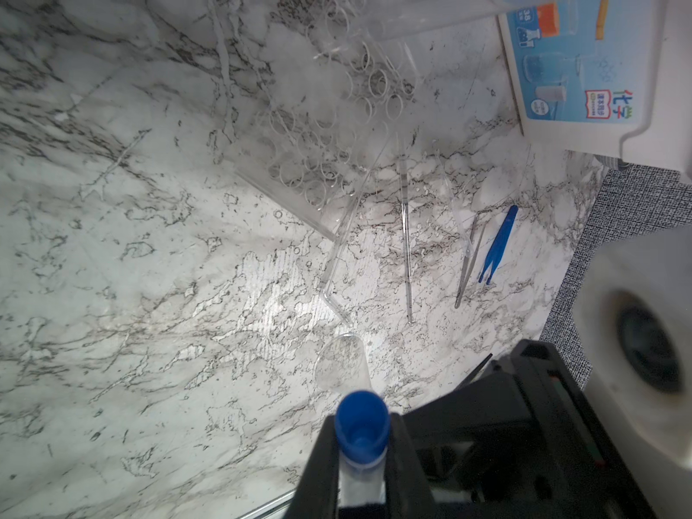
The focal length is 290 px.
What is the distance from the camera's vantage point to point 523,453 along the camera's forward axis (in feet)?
0.338

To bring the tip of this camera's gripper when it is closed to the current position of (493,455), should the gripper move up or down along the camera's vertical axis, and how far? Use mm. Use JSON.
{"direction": "down", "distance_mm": 18}

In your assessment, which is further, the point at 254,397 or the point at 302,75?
the point at 254,397

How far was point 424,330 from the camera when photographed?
36.3 centimetres

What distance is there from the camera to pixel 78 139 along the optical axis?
143mm

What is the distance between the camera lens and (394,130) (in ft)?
0.792

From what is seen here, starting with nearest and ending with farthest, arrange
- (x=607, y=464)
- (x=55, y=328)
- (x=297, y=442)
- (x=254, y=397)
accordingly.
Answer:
(x=607, y=464) < (x=55, y=328) < (x=254, y=397) < (x=297, y=442)

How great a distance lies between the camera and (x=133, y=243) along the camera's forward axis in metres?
0.167

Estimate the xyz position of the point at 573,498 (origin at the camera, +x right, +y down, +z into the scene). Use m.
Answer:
(0.066, 0.065, 0.080)

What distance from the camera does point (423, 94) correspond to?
24.6 cm

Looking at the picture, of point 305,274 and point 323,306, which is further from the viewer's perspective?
point 323,306

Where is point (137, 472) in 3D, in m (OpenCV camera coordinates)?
(-0.149, 0.143, 0.210)

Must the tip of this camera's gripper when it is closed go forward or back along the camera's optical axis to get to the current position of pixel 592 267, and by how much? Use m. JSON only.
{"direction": "back", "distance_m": 0.028}

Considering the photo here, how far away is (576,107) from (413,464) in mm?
334

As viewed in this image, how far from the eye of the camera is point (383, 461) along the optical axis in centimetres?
8.1

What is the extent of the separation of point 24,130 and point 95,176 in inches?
1.04

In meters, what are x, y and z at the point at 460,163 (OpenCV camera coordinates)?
(0.121, -0.094, 0.300)

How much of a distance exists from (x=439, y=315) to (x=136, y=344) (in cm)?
31.4

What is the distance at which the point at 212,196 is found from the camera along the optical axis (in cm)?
18.2

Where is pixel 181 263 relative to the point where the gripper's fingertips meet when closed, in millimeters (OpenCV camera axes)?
(-105, -50, 91)

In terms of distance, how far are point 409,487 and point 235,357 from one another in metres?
0.192

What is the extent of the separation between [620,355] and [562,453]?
1.80 inches

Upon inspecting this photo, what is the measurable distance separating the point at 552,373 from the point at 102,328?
0.231m

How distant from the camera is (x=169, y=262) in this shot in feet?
0.592

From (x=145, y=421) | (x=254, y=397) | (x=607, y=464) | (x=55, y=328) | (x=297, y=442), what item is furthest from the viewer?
(x=297, y=442)

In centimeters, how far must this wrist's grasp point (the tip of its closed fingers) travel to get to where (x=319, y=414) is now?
23.2

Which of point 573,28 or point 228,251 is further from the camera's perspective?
point 573,28
